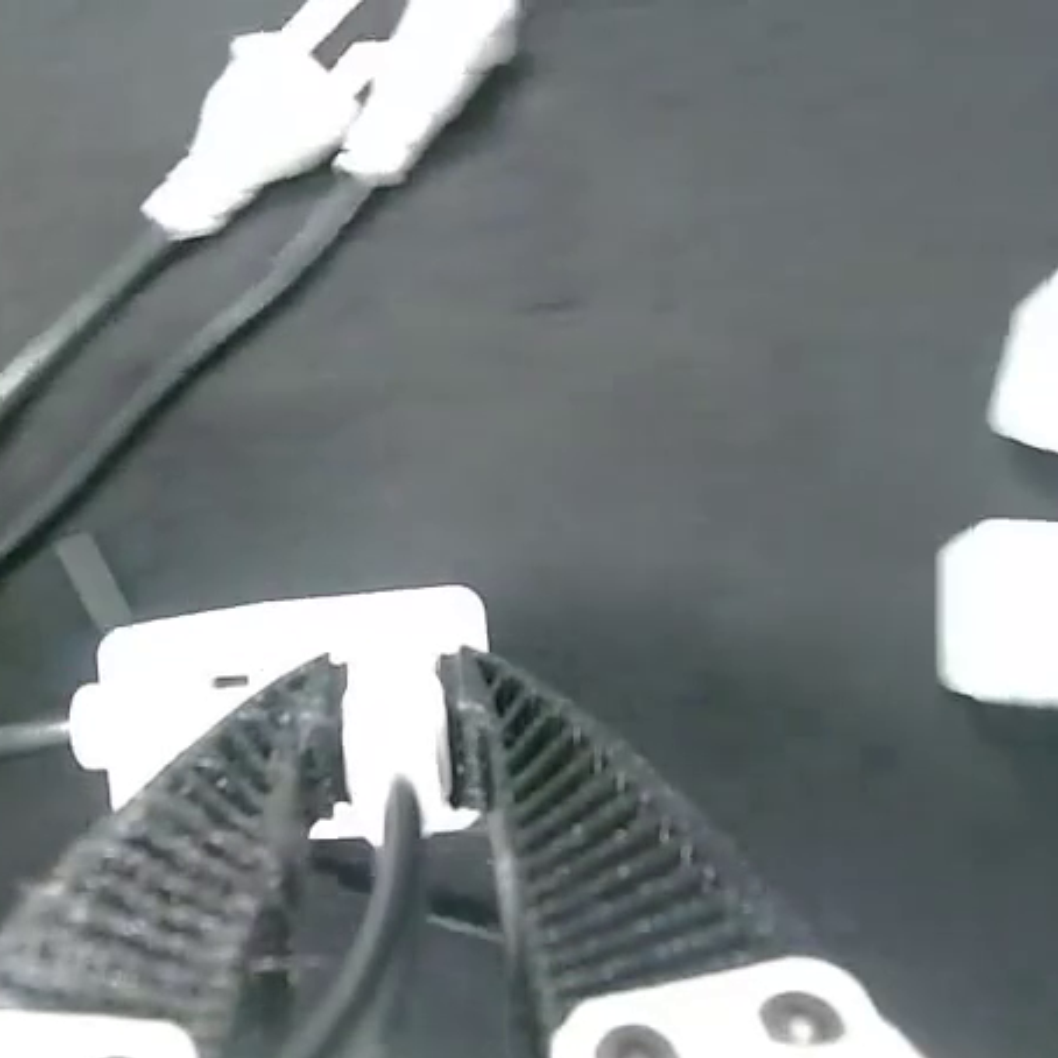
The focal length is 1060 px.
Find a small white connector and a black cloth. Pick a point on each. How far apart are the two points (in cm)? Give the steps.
Small white connector: pixel (278, 115), depth ≈ 20.4 cm
Black cloth: pixel (639, 374), depth ≈ 20.6 cm
Offset across the image ≈ 8.5 cm
Depth offset = 20.6 − 20.4 = 0.2 cm
Distance = √(offset across the image² + depth offset²) = √(8.5² + 0.2²) = 8.5 cm
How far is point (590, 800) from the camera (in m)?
0.103
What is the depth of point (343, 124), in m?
0.209
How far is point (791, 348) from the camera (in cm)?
20.7
